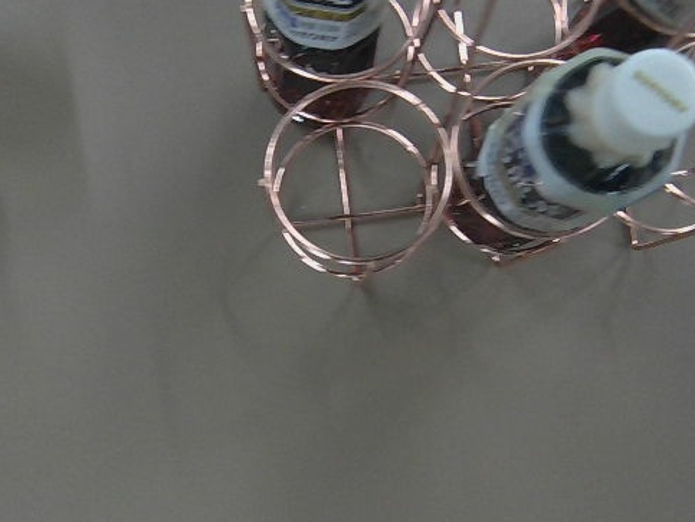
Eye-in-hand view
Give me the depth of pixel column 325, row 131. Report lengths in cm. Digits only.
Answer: 41.1
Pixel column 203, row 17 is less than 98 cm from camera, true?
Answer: Yes.
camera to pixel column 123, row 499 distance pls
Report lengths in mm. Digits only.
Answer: 392
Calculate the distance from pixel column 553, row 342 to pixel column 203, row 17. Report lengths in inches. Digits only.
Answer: 12.0
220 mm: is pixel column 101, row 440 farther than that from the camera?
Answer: Yes.
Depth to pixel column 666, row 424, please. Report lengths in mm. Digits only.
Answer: 410
